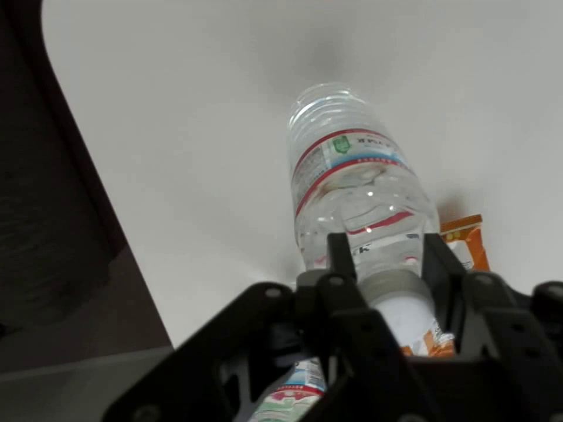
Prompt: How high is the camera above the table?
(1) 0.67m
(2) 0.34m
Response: (2)

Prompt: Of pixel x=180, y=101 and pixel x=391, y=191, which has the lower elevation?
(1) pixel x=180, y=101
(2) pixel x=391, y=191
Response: (1)

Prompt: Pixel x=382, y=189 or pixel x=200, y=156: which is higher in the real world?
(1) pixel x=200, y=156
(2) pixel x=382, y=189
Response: (2)

